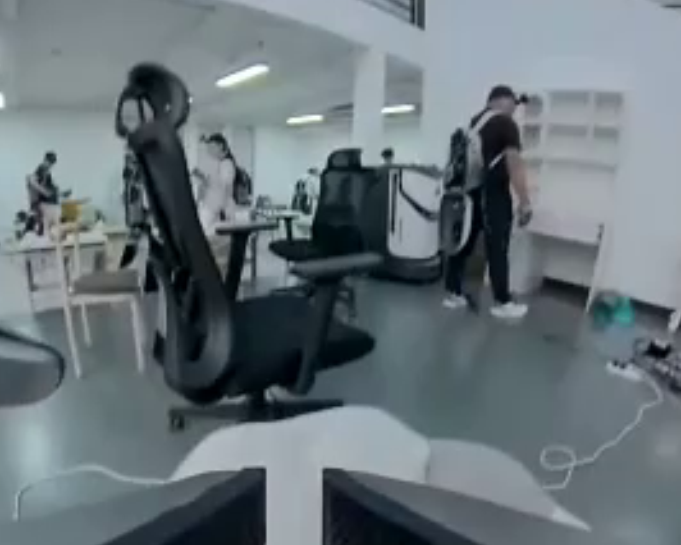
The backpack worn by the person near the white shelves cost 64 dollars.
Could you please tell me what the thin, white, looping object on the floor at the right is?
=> It is a white cable.
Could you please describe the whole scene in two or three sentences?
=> This is a bright indoor workspace with white walls, a shiny grey floor and ceiling lights. Black office chairs stand in the middle, with tables and several people further back. On the right, a person in dark clothes and a cap stands near a white shelving unit, and a white cable lies on the floor.
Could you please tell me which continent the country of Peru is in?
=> Peru is in South America.
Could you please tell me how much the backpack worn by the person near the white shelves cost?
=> The backpack cost 64 dollars.
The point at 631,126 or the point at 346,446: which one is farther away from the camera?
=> the point at 631,126
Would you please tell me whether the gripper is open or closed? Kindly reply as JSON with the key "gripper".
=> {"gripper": "open"}
